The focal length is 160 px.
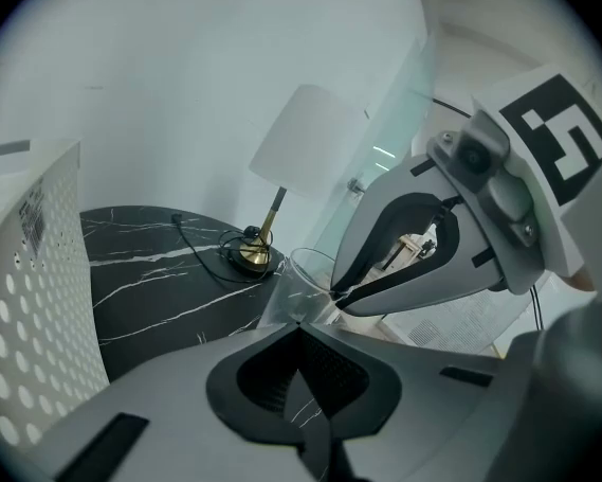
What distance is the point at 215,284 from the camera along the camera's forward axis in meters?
0.280

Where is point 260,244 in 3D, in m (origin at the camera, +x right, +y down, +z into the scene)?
(-0.092, 0.007, 0.356)

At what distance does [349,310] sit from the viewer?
0.099 meters

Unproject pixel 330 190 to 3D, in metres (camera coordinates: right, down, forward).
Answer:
(0.166, -0.284, 0.861)

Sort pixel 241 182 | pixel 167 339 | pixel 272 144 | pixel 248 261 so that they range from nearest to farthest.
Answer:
pixel 167 339
pixel 272 144
pixel 248 261
pixel 241 182

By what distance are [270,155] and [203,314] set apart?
0.281 metres

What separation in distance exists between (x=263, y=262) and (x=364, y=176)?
93.9cm

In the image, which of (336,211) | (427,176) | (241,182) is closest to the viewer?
(427,176)

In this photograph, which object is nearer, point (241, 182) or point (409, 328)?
point (241, 182)

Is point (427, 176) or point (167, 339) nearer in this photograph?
point (427, 176)

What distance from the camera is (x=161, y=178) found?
1.107 feet

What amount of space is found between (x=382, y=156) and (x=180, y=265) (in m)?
1.385

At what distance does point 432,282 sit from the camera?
2.93 inches

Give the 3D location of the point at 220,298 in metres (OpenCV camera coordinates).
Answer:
(-0.147, 0.105, 0.263)

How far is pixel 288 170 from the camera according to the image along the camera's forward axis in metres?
0.236

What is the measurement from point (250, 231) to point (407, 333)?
2.004m

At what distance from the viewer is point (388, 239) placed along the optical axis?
109mm

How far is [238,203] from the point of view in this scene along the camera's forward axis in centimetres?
56.6

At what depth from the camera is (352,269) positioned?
0.329 ft

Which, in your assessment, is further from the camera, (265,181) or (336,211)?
(336,211)

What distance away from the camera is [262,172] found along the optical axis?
0.241 metres

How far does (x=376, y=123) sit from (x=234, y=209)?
99.1cm

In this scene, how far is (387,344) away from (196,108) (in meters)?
0.549
